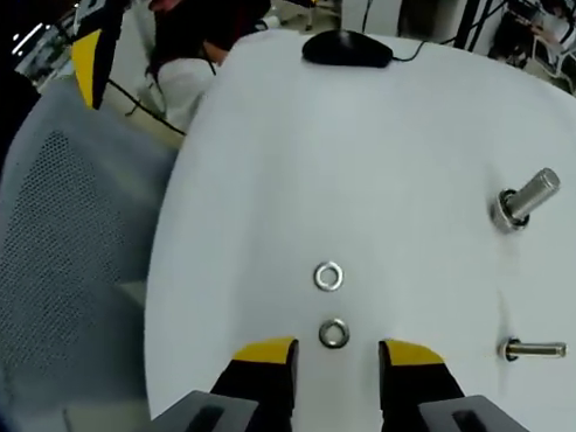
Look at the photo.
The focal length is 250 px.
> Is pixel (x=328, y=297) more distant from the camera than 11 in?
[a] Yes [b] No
[b]
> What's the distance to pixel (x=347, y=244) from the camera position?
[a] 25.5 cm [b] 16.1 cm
[b]
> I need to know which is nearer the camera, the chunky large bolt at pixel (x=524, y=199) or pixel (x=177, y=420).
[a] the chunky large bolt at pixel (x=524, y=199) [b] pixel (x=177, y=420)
[b]
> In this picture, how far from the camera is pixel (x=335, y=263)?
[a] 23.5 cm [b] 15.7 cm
[b]
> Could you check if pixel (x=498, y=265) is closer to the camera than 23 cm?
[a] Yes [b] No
[a]
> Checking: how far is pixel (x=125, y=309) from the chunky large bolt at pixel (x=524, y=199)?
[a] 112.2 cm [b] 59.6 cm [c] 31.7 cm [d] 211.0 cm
[c]
